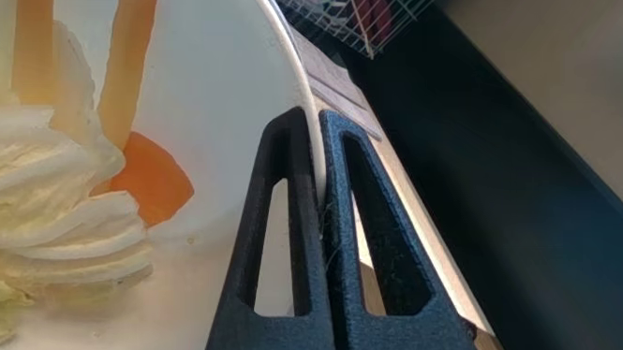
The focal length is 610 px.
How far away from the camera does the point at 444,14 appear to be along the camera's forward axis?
107.8 cm

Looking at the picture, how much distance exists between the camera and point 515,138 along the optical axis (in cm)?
89.2

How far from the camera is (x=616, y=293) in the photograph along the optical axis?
0.728 m

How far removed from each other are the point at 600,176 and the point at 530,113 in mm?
144

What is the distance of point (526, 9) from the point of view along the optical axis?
3.121 ft

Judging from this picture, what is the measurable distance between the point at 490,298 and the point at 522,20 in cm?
42.8

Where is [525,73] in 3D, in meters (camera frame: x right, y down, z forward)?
(0.312, -0.151, 0.914)

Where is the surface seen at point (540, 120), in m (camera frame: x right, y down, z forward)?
(0.316, -0.077, 0.868)

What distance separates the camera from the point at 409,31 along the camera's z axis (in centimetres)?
111.9

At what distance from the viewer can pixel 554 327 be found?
0.775 meters

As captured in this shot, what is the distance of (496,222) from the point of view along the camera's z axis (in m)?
0.877

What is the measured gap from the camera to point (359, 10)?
973 mm

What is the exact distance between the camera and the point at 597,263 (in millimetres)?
753

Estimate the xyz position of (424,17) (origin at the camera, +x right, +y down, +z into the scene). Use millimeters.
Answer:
(201, -288, 1105)

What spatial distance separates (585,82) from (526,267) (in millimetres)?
262
